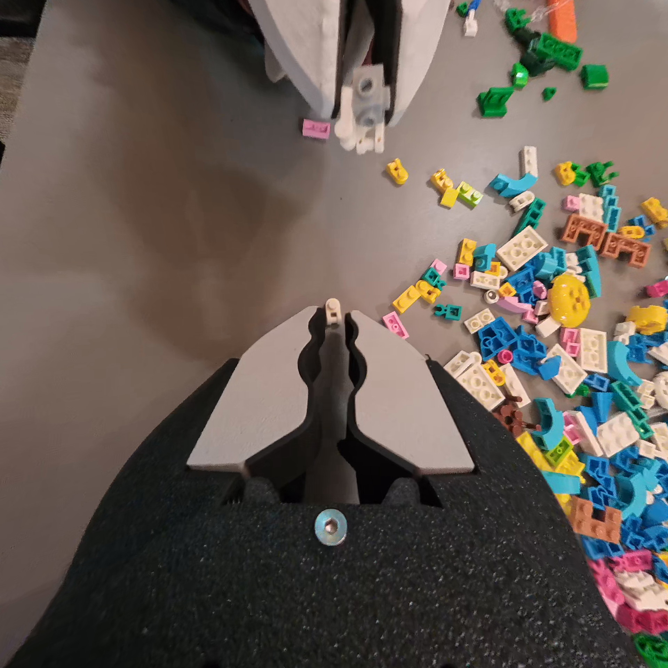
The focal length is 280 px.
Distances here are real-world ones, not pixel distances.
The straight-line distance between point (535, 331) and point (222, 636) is 190 millimetres.
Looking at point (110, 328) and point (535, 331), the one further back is point (535, 331).
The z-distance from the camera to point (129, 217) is 152 millimetres.
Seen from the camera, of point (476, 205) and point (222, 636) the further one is point (476, 205).
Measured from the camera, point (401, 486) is 59 millimetres away.
